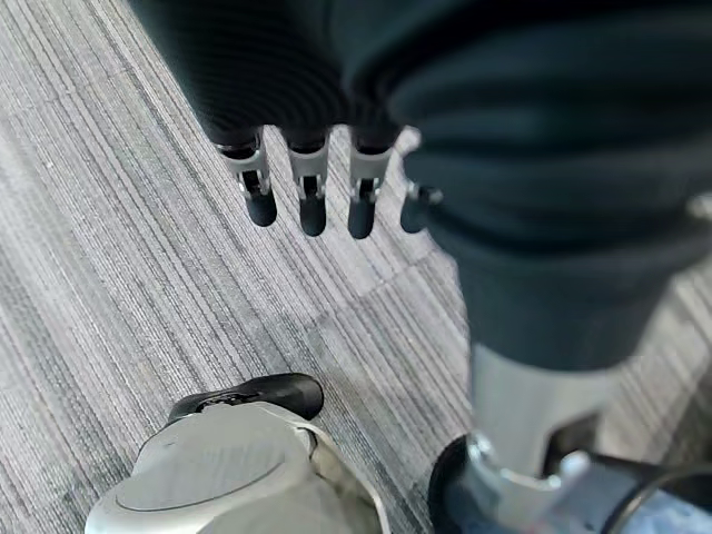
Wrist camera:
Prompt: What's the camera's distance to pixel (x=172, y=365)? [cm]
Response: 41.0

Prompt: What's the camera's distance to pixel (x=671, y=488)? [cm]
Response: 23.2

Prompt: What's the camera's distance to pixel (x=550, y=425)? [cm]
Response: 13.9

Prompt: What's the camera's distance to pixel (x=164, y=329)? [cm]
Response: 41.4

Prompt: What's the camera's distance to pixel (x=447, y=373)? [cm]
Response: 46.4

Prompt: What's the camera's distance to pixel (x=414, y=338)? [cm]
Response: 46.4

